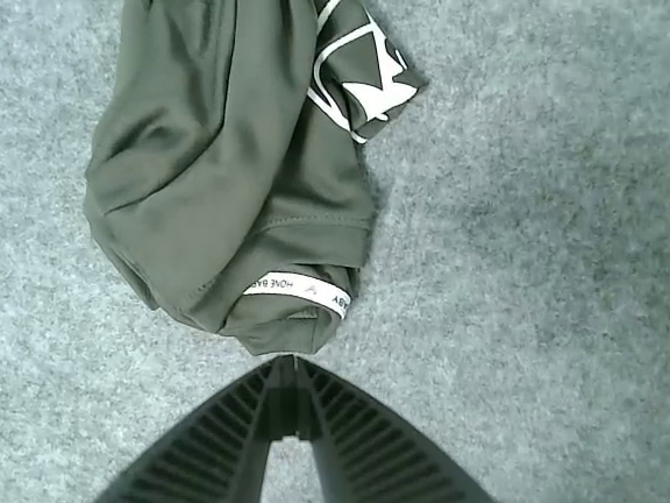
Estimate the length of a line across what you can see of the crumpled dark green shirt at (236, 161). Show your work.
Actual size: about 12.2 cm
Edge pixels: (97, 129), (371, 192)
Size in pixels = sqrt((371 - 97)^2 + (192 - 129)^2) = 281 px
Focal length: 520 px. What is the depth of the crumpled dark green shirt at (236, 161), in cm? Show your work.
Distance from the camera = focal length * actual size / size in pixels = 520 * 12.2 / 281 = 22.6 cm
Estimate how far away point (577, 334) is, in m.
0.240
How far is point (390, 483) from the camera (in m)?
0.087
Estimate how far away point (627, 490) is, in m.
0.240
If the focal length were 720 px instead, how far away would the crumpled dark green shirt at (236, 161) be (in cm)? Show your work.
Distance from the camera = focal length * actual size / size in pixels = 720 * 12.2 / 281 = 31.3 cm
